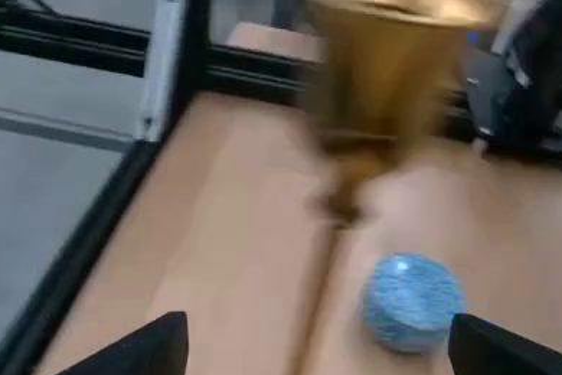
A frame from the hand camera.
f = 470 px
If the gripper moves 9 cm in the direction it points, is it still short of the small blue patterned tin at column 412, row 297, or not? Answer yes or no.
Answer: Yes
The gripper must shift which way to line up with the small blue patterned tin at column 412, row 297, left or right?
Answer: Right
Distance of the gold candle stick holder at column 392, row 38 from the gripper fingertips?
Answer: 66 mm
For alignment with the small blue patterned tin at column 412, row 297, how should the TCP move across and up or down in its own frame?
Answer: 70 mm to the right, then 70 mm down
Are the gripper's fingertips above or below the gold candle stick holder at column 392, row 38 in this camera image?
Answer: Below
